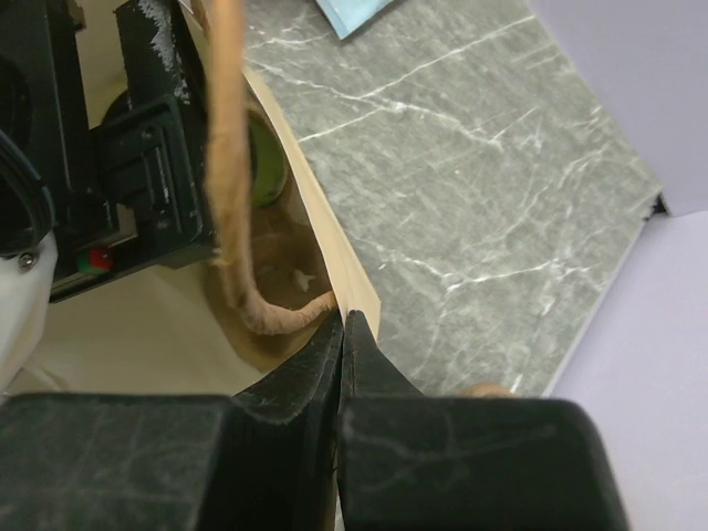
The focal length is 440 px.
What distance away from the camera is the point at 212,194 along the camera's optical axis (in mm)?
130

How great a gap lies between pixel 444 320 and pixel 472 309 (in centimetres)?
4.2

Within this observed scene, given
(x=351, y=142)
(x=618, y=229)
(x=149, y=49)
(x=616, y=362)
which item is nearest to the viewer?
(x=149, y=49)

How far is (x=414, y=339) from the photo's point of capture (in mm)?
476

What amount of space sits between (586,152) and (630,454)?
0.39 meters

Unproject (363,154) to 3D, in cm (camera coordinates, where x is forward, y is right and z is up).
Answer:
(47.6, 0.1, 11.9)

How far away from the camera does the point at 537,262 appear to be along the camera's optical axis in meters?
0.55

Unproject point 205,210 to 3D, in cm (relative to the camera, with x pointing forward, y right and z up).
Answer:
(12.7, -4.6, 1.5)

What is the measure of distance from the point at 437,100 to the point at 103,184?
0.46 meters

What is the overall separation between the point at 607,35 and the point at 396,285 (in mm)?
442

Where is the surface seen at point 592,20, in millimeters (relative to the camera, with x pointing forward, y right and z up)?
(566, 303, 319)

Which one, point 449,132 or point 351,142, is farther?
point 449,132

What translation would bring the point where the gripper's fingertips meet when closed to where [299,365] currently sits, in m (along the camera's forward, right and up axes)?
(-0.055, -0.008, -0.004)

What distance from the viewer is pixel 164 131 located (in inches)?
5.19

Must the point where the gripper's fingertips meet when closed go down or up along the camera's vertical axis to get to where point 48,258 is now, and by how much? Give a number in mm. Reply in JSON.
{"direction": "up", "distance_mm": 20}

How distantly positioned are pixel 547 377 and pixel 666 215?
35.9cm

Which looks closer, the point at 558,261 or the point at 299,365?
the point at 299,365

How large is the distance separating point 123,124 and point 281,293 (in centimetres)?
23.4

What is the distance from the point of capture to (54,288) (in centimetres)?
12.7

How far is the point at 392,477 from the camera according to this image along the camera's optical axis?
0.03m

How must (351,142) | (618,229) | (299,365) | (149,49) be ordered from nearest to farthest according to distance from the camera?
(299,365) → (149,49) → (351,142) → (618,229)

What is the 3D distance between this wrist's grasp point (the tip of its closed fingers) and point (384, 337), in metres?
0.32

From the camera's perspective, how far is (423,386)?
474 millimetres

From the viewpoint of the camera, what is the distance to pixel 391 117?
1.621 ft

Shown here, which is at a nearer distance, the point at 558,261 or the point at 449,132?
the point at 449,132

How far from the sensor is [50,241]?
0.12 meters

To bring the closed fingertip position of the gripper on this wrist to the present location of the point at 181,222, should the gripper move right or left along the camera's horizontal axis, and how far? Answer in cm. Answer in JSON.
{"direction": "left", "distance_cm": 4.6}
